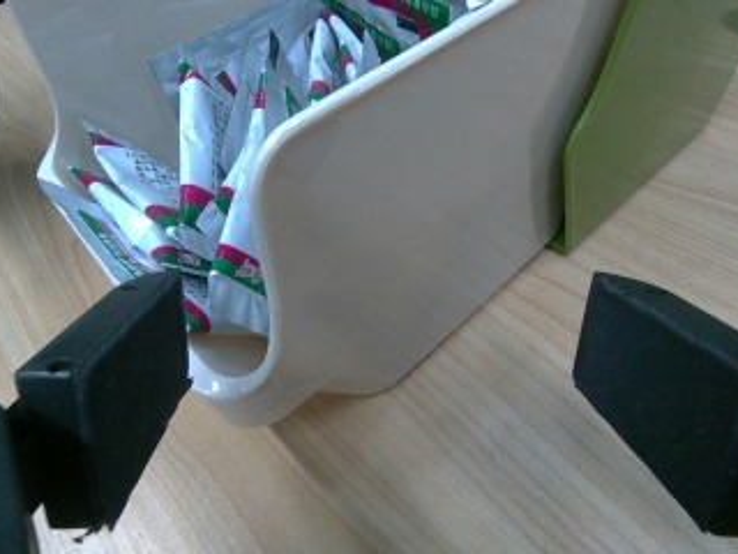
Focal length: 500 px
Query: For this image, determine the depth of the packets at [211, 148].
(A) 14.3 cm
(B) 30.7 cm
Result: (A)
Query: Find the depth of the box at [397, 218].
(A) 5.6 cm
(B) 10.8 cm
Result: (B)
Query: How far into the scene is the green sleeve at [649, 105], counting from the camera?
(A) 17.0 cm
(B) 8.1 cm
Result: (A)
